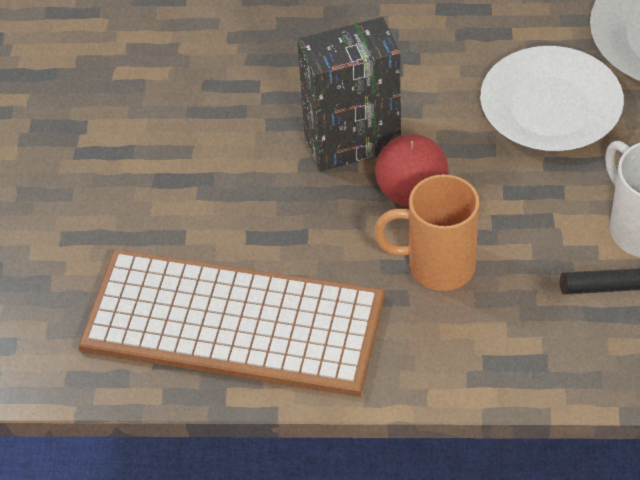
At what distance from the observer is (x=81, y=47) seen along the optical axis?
2.039 m

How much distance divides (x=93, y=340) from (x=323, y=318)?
0.241 meters

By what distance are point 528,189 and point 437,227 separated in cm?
20.4

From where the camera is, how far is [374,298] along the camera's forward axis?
1.772 m

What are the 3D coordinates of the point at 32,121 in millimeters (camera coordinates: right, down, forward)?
(-337, -139, 1968)

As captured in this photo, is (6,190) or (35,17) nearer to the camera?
(6,190)

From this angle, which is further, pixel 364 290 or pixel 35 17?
pixel 35 17

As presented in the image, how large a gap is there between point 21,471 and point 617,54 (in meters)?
1.088

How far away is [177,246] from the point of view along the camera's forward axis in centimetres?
184.4

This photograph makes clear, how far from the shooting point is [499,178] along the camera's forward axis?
188.4 cm

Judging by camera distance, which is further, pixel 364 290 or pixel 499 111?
pixel 499 111

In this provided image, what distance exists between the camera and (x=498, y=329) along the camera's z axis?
5.769 ft

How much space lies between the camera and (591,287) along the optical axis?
162.0cm

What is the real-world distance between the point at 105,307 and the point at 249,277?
0.156 m

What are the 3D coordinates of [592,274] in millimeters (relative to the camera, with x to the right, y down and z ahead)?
(263, 33, 1623)

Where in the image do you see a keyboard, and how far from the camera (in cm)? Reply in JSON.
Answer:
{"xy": [234, 322], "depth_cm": 175.8}

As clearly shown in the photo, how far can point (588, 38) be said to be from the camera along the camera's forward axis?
201.2cm

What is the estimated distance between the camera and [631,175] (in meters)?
1.812
